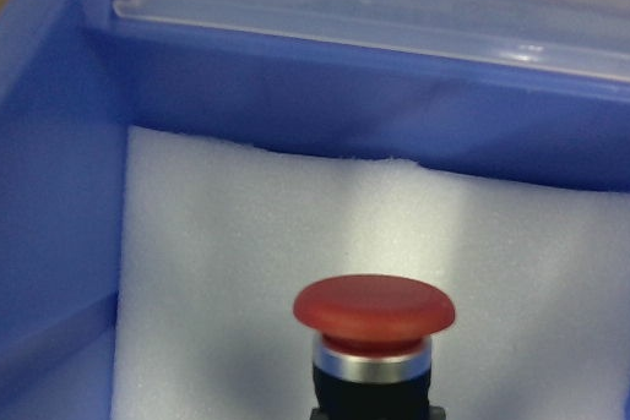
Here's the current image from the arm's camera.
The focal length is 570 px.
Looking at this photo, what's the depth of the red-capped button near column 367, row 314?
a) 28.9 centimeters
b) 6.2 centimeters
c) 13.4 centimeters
c

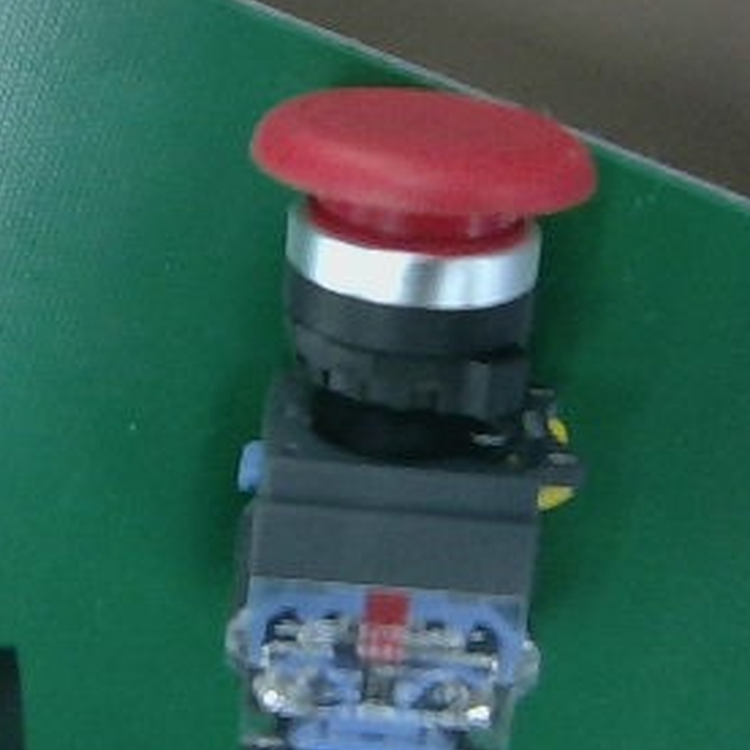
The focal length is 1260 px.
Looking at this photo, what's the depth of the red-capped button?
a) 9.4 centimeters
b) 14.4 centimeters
b

